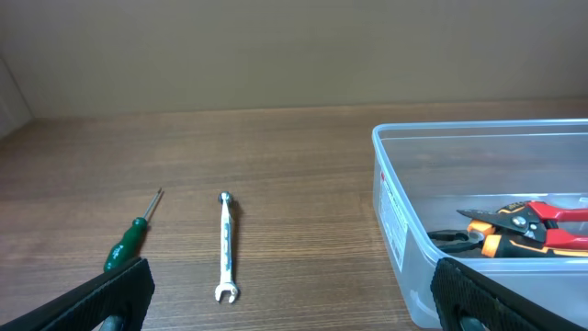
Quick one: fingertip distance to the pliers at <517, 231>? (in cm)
29.4 centimetres
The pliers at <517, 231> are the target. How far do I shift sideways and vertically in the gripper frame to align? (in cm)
right: 21.9 centimetres; down: 11.2 centimetres
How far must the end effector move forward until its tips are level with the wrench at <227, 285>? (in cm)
12.4 centimetres
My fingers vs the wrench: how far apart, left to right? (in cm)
left: 6.1 centimetres
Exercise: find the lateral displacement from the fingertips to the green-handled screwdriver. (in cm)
left: 17.2 centimetres
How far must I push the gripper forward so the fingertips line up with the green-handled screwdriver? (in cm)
15.8 centimetres
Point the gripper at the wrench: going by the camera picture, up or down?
down
